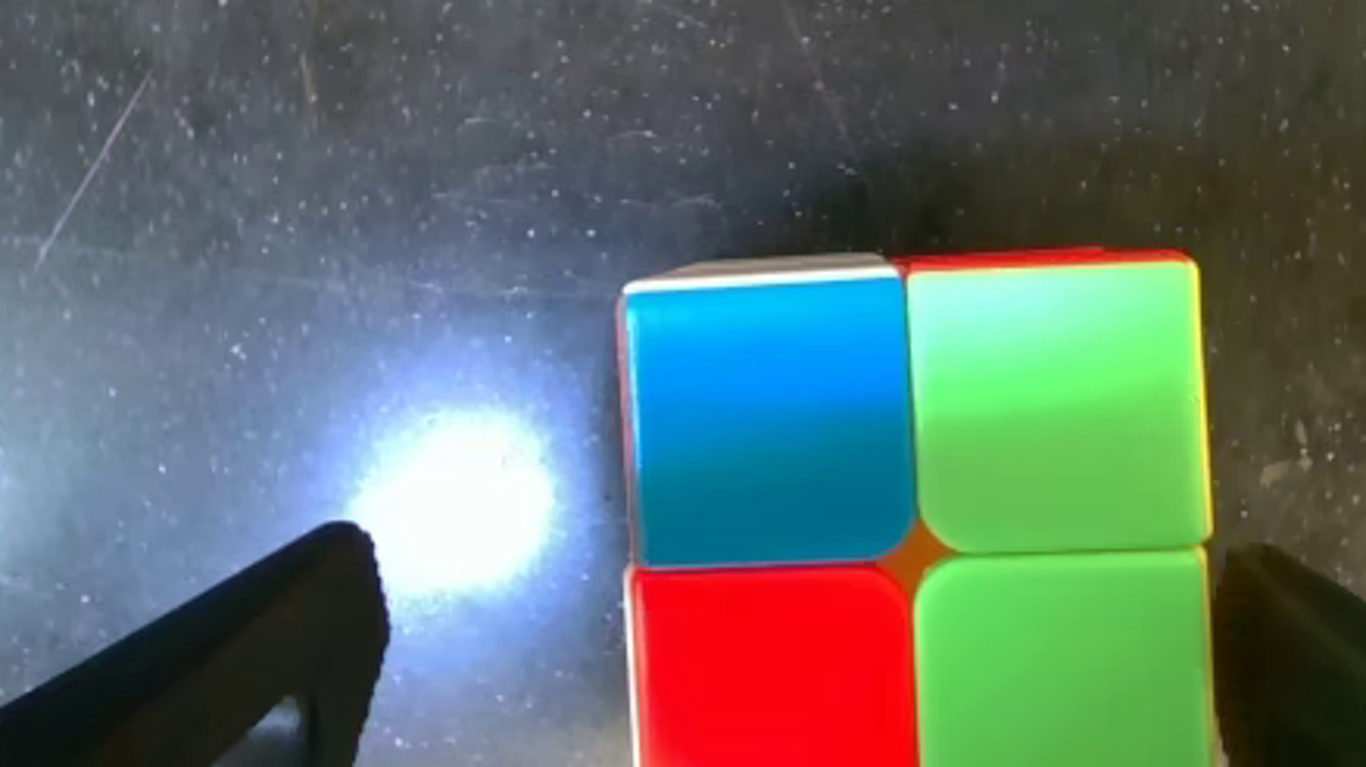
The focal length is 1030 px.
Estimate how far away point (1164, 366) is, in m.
0.09
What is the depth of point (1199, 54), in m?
0.13
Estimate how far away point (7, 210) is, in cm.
14.3
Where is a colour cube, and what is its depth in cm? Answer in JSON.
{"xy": [915, 431], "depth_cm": 8.7}
